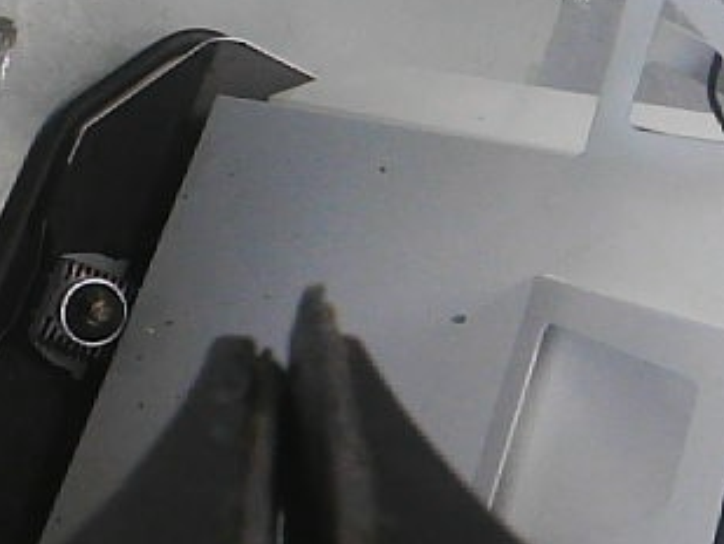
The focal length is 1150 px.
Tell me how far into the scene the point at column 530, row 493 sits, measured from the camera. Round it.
54 cm

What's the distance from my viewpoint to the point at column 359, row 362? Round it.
11 cm

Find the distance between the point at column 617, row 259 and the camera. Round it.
56 cm

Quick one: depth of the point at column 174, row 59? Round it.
94 cm

